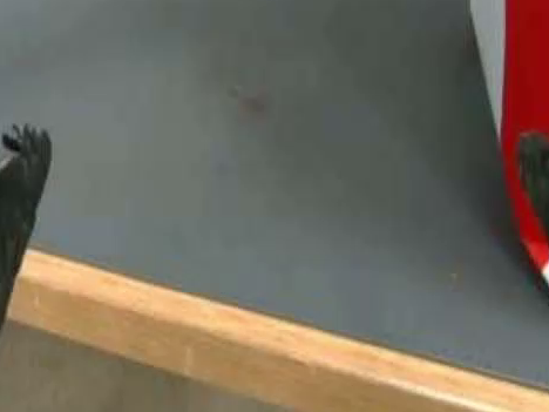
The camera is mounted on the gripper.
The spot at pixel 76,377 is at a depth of 1.165 m.
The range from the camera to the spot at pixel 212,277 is 0.238 m.
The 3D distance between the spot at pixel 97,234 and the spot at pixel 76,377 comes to 1.003 m.
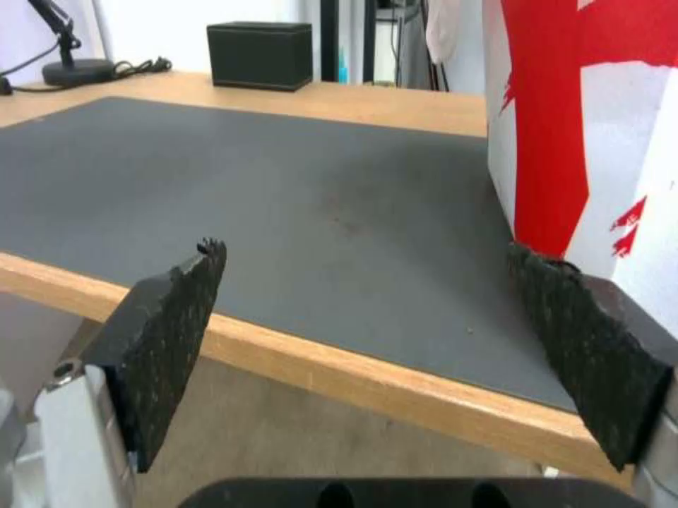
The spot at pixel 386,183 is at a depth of 0.398 m.
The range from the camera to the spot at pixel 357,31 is 1.321 m.
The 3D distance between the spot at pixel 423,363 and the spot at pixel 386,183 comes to 0.214 m.
